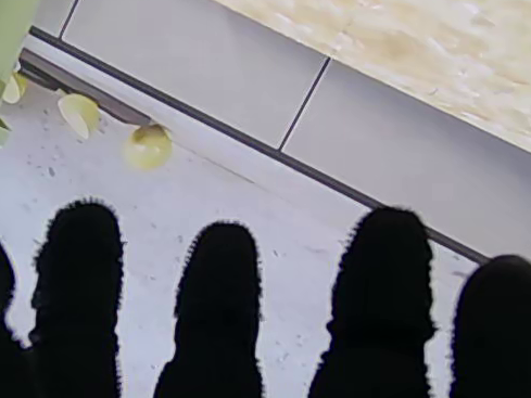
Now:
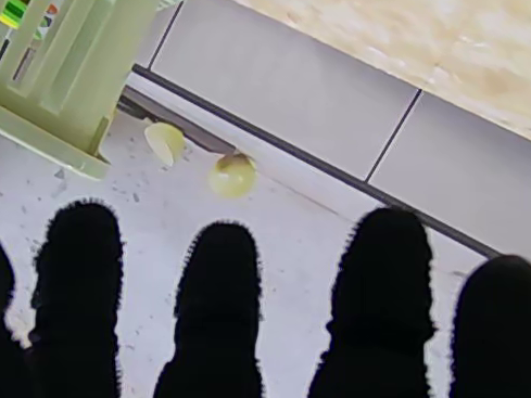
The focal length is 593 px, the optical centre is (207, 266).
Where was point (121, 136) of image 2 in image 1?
[34, 108]
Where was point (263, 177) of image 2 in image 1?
[179, 147]
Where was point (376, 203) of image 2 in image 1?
[293, 173]
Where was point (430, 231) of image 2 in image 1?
[343, 197]
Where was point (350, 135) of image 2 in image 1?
[261, 103]
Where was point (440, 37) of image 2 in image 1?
[341, 0]
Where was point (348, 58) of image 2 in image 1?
[259, 26]
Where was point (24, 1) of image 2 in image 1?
out of view
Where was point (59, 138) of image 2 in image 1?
out of view
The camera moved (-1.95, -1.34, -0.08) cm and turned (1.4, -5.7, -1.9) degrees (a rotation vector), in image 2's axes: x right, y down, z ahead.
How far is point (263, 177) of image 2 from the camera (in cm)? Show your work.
Same point in image 1: (179, 147)
Lens distortion: small
Without the rotation = (179, 147) rotated by (-1.4, 5.7, 1.9) degrees = (242, 162)
Parallax in x = 242 - 263 = -21 px
Pixels from centre = 242 - 207 = 35 px
Depth = (focal length * move right - pixels from centre * move ahead) / parallax = (593 * (-1.95) - 35 * (-0.08)) / (-21) = (-1156.35 - (-2.8)) / (-21) = -1153.55 / (-21) = 54.9 cm
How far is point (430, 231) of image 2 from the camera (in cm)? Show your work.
Same point in image 1: (343, 197)
Lens distortion: small
Without the rotation = (343, 197) rotated by (-1.4, 5.7, 1.9) degrees = (408, 216)
Parallax in x = 408 - 430 = -22 px
Pixels from centre = 408 - 207 = 201 px
Depth = (focal length * move right - pixels from centre * move ahead) / parallax = (593 * (-1.95) - 201 * (-0.08)) / (-22) = (-1156.35 - (-16.08)) / (-22) = -1140.27 / (-22) = 51.8 cm
